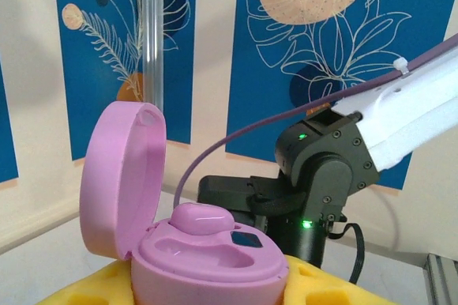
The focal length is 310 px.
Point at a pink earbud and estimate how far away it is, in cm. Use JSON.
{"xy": [192, 218], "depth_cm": 8.7}
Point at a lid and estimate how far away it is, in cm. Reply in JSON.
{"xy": [106, 200], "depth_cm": 7.7}
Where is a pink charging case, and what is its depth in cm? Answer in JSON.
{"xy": [209, 275], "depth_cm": 6.6}
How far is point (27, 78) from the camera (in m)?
0.588
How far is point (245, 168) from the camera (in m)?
0.821
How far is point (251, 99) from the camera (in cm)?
76.6
